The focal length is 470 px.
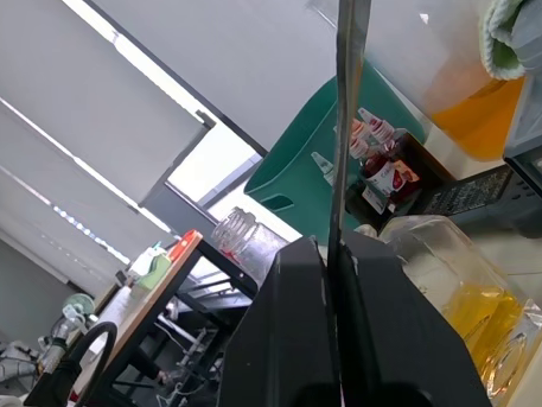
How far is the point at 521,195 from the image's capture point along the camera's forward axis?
361 millimetres

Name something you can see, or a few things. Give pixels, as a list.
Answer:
- spoon (350, 51)

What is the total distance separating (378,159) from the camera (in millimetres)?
538

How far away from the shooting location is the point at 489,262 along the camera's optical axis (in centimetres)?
29.3

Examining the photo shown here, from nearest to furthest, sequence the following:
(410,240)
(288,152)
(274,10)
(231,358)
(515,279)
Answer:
(231,358) < (410,240) < (515,279) < (288,152) < (274,10)

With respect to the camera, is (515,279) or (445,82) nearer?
(515,279)

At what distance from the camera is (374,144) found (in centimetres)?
55.2

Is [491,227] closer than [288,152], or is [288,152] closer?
[491,227]

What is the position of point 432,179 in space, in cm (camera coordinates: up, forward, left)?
(2.7, 52.0, -18.1)

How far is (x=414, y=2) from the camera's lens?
1.391 ft

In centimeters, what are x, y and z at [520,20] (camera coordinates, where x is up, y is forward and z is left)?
(12.7, 32.0, -17.3)

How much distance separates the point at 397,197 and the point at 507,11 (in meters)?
0.250

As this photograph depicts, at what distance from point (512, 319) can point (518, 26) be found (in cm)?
19.9

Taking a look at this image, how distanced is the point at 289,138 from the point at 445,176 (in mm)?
298

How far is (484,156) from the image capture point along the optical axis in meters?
0.508

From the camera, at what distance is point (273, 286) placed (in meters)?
0.074

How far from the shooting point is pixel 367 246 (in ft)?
0.267
